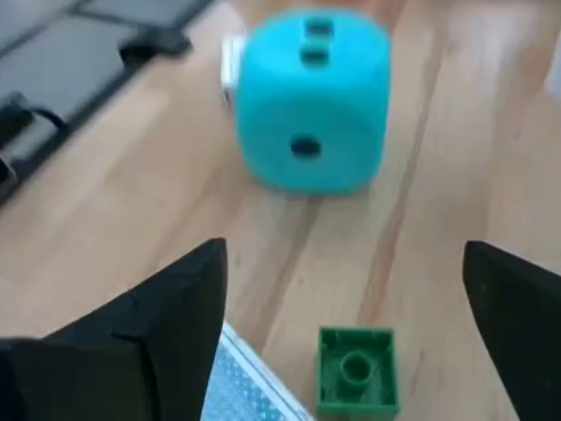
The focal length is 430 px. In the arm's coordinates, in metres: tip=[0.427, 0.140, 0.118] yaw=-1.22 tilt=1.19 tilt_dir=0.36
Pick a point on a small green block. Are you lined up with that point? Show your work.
Small green block: at (357, 369)
Where the gripper would land if lowered straight down: (339, 399)
Error right in the picture ~ 0.007 m
Error up in the picture ~ 0.011 m
Picture right, in the arm's axes = (cos(yaw), sin(yaw)) = (cos(-1.22), sin(-1.22)) = (0.344, -0.939)
Picture up, in the arm's axes = (-sin(yaw), cos(yaw)) = (0.939, 0.344)
Move = error right * picture right + error up * picture up = 0.007 * (0.344, -0.939) + 0.011 * (0.939, 0.344) = (0.013, -0.003) m
Goal = tip + move = (0.427, 0.140) + (0.013, -0.003) = (0.440, 0.137) m
Distance to move = sqrt(0.013**2 + (-0.003)**2) = 0.013 m
Lined up (within 0.02 m)? 0.013 < 0.02, so yes
